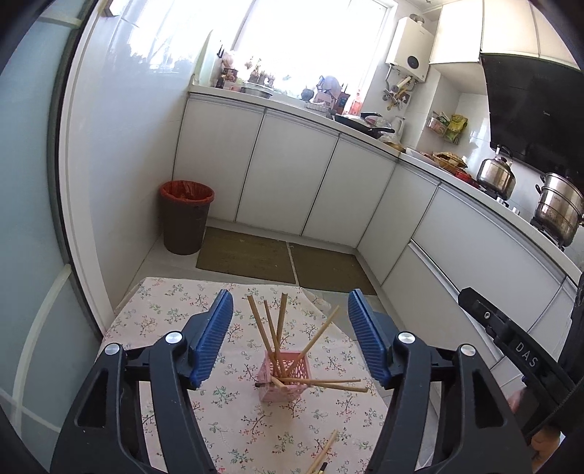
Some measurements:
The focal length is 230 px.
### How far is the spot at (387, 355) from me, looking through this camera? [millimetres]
78mm.

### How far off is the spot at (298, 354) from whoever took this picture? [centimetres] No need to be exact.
37cm.

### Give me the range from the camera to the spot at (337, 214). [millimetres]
1340mm.

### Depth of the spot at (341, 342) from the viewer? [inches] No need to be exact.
22in.

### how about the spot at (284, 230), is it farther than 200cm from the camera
No.

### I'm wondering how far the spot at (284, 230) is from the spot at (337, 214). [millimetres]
335mm.

